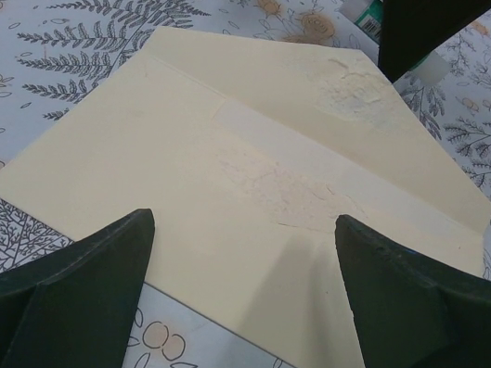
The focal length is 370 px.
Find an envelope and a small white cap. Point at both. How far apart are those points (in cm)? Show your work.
Envelope: pixel (249, 141), depth ~ 19.1 cm
Small white cap: pixel (432, 69), depth ~ 22.4 cm
Gap across the image ~ 12.4 cm
Depth gap = 22.4 - 19.1 = 3.3 cm
Total distance = sqrt(gap across the image**2 + depth gap**2) = sqrt(12.4**2 + 3.3**2) = 12.8 cm
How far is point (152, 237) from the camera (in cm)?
15.1
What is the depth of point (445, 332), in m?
0.069
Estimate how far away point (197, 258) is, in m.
0.153
